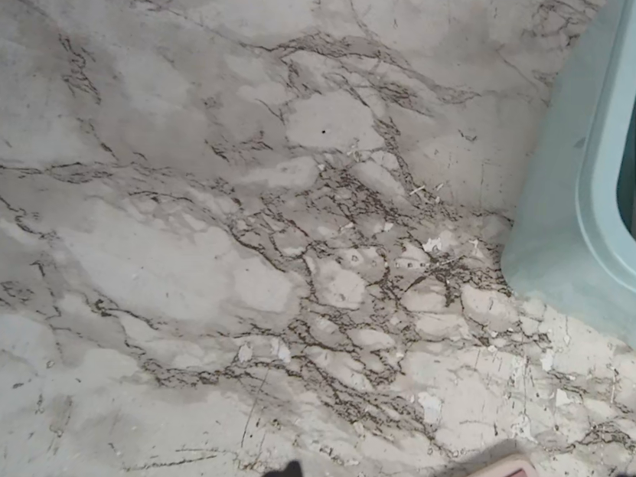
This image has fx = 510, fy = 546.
> Give the depth of the point at [297, 93] relative to the camera.
0.33 m
> Which one is deeper in the image, the point at [463, 24] or the point at [375, 375]?
the point at [463, 24]
> What's the depth to the point at [291, 195]?
0.31 m
> What's the depth of the point at [511, 227] in this frame?
0.32 m
> Along the viewing direction, how far away is the point at [191, 53]?
0.33 m
> Say the depth of the point at [203, 69].
0.33 m
